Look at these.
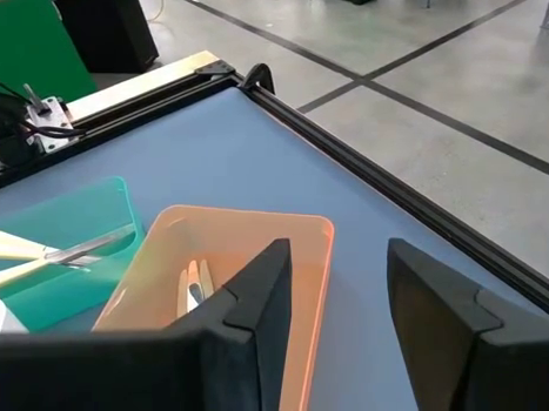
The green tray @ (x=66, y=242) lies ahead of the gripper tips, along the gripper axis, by 307 millimetres.
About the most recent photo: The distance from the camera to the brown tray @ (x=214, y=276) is 416 millimetres.
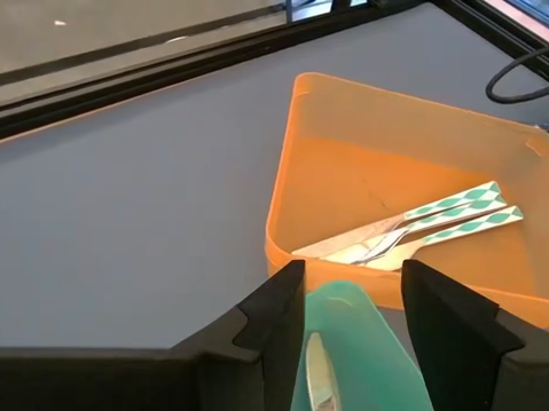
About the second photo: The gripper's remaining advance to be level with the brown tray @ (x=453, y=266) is 191 millimetres.
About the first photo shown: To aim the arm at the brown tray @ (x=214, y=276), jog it 104 millimetres to the left and 170 millimetres down.
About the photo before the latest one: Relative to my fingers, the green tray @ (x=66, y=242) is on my left.
